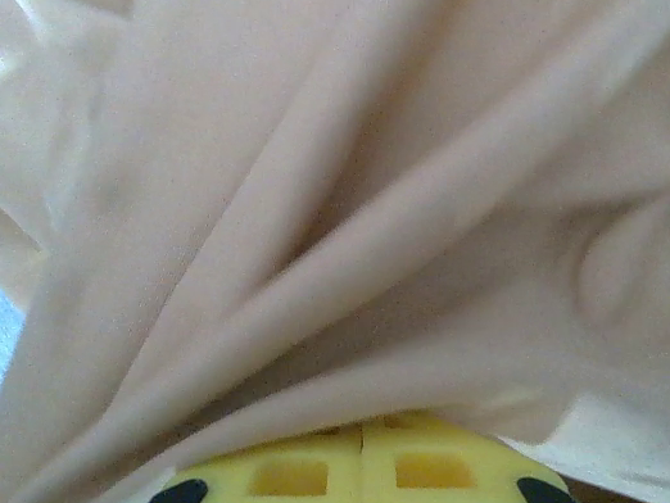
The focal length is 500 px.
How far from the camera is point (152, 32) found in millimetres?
140

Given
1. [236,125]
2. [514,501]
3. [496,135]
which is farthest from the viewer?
[236,125]

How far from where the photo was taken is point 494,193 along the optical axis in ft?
0.336

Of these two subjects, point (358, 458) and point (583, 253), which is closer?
point (358, 458)

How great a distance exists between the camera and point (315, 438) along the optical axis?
84 millimetres

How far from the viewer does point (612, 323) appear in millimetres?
114

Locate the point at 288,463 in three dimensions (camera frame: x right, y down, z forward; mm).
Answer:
(-7, 32, 78)

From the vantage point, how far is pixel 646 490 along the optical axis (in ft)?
0.378

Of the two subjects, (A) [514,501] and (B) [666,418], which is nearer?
(A) [514,501]

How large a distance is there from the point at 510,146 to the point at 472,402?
52 millimetres

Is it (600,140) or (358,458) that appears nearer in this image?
(358,458)

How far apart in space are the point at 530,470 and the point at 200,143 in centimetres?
10.4

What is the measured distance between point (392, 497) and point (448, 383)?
1.32 inches

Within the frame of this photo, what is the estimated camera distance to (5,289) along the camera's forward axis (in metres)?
0.232

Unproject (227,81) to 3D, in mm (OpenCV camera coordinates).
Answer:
(-28, -45, 132)

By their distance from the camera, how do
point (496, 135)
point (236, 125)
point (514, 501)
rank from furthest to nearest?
point (236, 125) > point (496, 135) > point (514, 501)

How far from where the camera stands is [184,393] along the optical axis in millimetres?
93

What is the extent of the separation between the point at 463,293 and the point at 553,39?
59 mm

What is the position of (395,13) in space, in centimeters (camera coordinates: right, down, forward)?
(1.3, -5.1, 10.6)

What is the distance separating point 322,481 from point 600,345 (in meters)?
0.071

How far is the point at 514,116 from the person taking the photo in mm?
100

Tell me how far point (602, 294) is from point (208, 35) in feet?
0.396

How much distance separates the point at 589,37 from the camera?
0.101 meters
